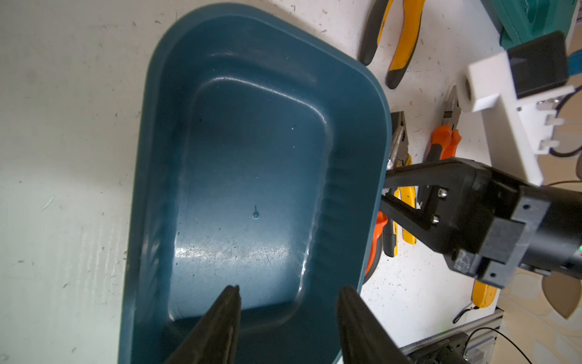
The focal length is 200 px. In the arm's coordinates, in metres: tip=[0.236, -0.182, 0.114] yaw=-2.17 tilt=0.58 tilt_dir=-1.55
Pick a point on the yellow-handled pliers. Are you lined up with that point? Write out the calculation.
Yellow-handled pliers: pixel (399, 71)
Going straight down, the gripper lands at: (237, 225)
Offset right in the image ~ 0.186 m
Offset up in the image ~ 0.145 m
Image right, in the arm's axes = (cos(yaw), sin(yaw)) = (cos(-2.17), sin(-2.17)) = (-0.564, -0.826)
Image up, in the arm's axes = (-sin(yaw), cos(yaw)) = (0.826, -0.564)
Move = offset right * image right + offset up * image up = 0.186 * (-0.564, -0.826) + 0.145 * (0.826, -0.564) = (0.015, -0.235) m
New position = tip + move = (0.236, -0.182) + (0.015, -0.235) = (0.251, -0.417) m
Length of the move = sqrt(0.015**2 + (-0.235)**2) = 0.235 m
Lined up (within 0.02 m)? 0.235 >= 0.02, so no
